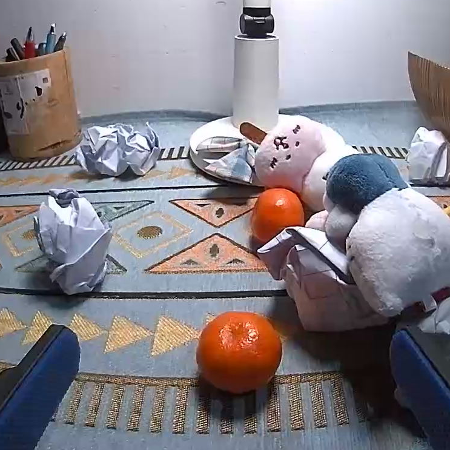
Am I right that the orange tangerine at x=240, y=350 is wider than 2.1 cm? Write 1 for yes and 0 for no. 1
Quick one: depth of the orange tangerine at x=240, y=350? 0.150 m.
